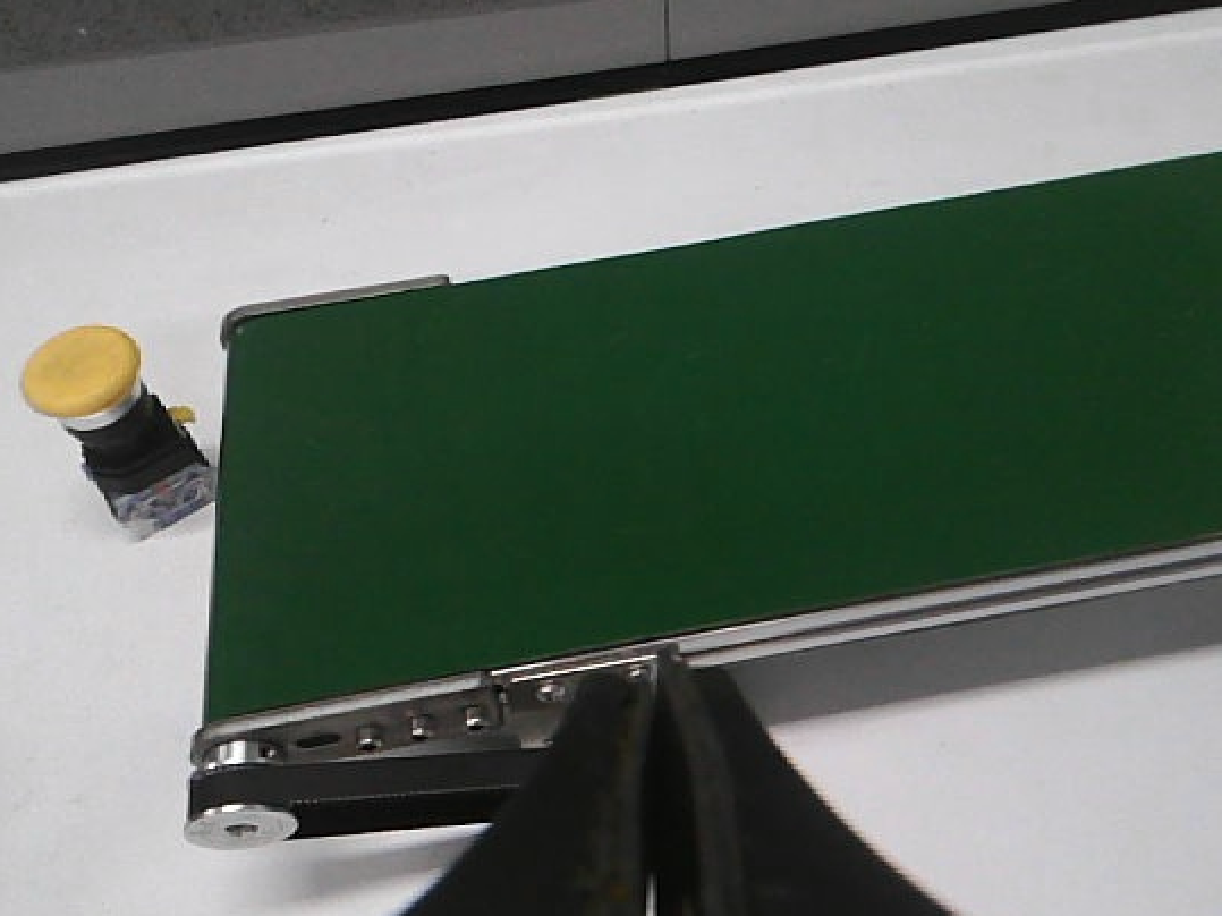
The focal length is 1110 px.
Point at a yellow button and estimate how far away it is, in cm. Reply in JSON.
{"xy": [85, 370], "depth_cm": 36.9}
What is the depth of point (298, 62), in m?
0.521
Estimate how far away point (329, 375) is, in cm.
36.9
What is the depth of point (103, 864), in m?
0.349
